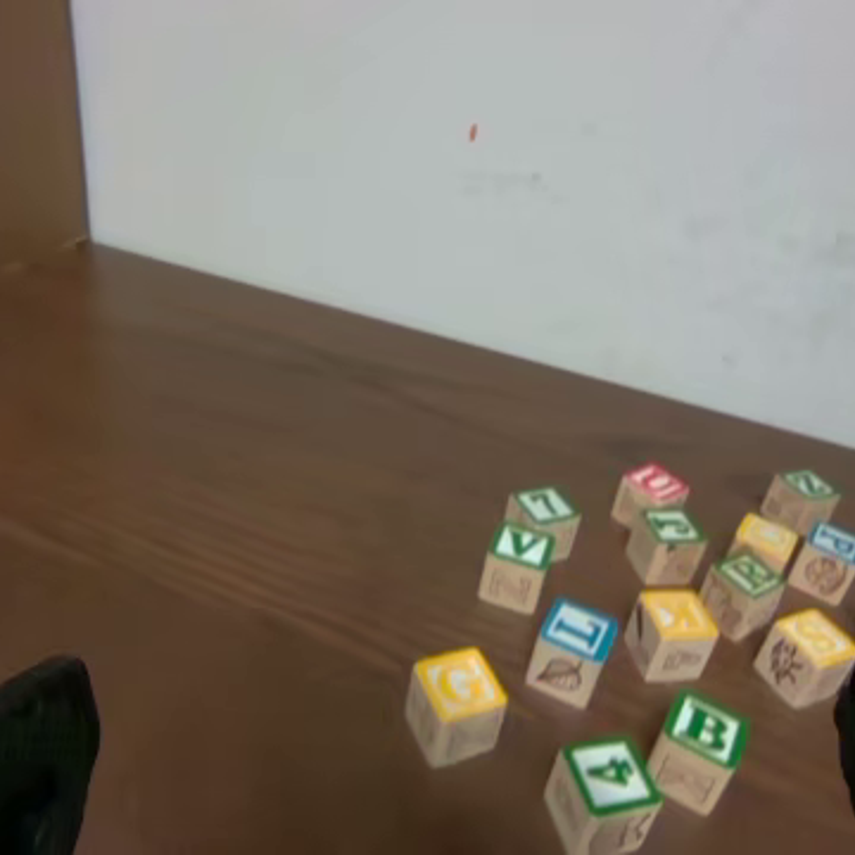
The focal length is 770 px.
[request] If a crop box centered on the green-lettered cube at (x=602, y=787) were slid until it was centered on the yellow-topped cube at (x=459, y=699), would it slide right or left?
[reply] Left.
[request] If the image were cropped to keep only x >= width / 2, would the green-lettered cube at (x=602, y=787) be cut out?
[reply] No.
